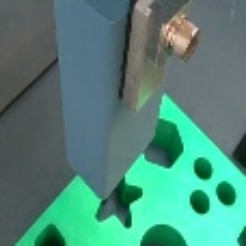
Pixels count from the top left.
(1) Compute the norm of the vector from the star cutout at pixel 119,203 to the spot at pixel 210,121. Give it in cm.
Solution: That's roughly 16.0 cm.
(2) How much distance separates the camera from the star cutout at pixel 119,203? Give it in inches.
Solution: Looks like 16.5 in.
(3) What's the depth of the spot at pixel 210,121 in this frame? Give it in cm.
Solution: 48.5 cm from the camera.
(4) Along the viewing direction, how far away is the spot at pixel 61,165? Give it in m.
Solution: 0.433 m.
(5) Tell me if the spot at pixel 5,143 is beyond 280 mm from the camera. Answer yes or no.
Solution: Yes
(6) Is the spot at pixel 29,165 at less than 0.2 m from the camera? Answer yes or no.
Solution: No
